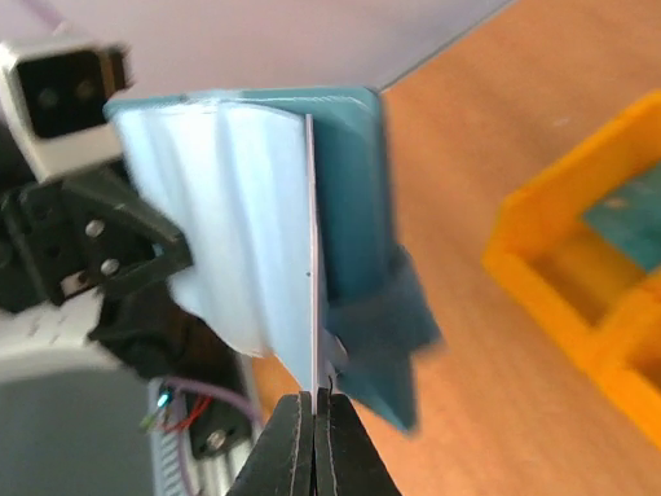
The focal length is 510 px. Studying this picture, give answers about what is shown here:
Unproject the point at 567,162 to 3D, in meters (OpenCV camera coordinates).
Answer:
(0.176, -0.064, 0.382)

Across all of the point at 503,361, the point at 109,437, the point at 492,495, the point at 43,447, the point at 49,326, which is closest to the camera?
the point at 492,495

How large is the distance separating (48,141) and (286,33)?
463 millimetres

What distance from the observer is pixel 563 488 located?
347 mm

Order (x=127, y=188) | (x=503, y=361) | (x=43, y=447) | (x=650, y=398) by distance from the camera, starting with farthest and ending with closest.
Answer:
(x=43, y=447), (x=503, y=361), (x=650, y=398), (x=127, y=188)

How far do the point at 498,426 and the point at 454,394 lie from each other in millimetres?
42

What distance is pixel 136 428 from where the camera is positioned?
1.828 feet

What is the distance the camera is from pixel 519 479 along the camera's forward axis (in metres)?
0.362

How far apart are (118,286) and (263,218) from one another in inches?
4.61

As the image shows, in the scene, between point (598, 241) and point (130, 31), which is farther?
point (130, 31)

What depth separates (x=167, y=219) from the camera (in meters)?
0.212

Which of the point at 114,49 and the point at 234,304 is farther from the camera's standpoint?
the point at 114,49

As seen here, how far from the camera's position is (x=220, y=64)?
0.640m

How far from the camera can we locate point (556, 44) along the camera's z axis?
0.550 m

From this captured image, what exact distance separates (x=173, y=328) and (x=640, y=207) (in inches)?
15.52

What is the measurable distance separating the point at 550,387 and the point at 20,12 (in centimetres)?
62.1

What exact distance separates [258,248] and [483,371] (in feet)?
0.960

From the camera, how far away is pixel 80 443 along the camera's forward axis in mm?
586

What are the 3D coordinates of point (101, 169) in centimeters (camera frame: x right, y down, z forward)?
(-11.2, -3.9, 24.3)

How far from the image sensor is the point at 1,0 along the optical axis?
0.507m

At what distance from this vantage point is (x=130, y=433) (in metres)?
0.557

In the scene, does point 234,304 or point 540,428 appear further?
point 540,428

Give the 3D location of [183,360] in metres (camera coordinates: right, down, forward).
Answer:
(-0.140, 0.106, 0.477)
